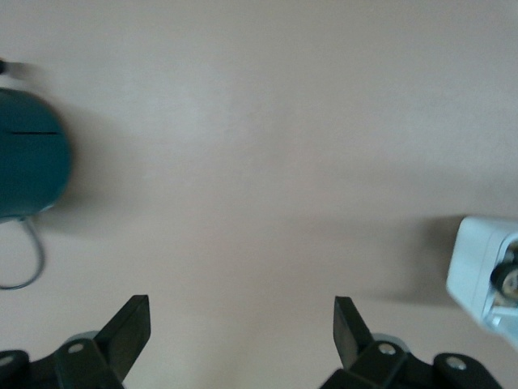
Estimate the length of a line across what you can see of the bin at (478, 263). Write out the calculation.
Physical span ≈ 16.3 cm
Edge pixels: (481, 217), (481, 327)
Apparent span = 327 - 217 = 110 px
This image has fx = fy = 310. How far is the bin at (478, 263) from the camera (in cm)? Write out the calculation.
Distance from the camera = focal length · physical span / apparent span = 310 · 16.3 / 110 = 45.9 cm
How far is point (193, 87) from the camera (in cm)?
52.8
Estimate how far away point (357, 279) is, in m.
0.57
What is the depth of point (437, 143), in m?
0.51
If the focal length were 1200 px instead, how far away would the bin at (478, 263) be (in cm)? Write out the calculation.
Distance from the camera = focal length · physical span / apparent span = 1200 · 16.3 / 110 = 177.8 cm
